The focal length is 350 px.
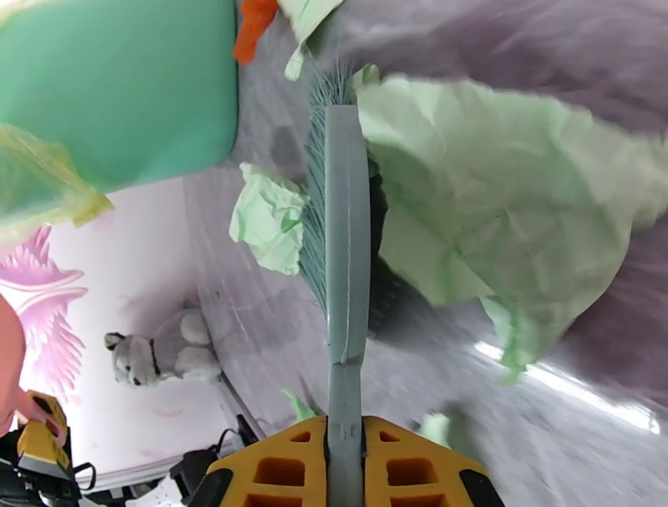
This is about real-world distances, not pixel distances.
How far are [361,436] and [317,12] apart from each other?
6.85 inches

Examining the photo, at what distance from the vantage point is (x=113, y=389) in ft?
1.986

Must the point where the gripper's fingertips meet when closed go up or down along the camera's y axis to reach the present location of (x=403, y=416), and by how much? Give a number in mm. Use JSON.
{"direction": "down", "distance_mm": 32}

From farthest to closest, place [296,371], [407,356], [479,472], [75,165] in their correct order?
[296,371] → [75,165] → [407,356] → [479,472]

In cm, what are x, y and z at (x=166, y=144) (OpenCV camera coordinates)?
(-13.7, -8.5, 23.8)

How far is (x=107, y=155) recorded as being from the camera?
0.205 meters

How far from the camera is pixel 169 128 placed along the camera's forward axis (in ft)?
0.763

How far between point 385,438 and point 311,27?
176mm

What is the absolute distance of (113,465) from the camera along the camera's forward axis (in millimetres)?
614

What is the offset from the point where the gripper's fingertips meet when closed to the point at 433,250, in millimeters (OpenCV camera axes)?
(27, -50, 21)

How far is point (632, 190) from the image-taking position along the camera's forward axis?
2.43 inches

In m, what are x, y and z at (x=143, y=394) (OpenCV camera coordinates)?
(-0.450, 0.314, 0.650)

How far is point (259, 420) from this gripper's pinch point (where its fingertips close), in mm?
408

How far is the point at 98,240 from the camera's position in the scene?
1.791 feet

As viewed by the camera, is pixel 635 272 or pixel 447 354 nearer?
pixel 635 272

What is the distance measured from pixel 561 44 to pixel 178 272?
0.709m

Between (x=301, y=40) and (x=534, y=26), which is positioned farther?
(x=301, y=40)

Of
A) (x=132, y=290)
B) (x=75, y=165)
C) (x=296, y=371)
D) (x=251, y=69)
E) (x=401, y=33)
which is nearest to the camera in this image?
(x=401, y=33)

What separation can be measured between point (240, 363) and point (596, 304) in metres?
0.436

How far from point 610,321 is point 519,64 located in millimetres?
76

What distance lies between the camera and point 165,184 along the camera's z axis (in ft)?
1.966

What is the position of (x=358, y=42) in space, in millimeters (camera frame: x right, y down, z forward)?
(7, -92, 133)

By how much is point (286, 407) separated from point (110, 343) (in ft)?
1.433

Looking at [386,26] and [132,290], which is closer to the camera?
[386,26]

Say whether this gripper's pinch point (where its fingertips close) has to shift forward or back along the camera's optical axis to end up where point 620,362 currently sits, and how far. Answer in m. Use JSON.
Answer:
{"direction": "back", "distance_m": 0.020}

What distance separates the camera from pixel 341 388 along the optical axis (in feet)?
0.258

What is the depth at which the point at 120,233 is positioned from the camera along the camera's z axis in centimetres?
56.9
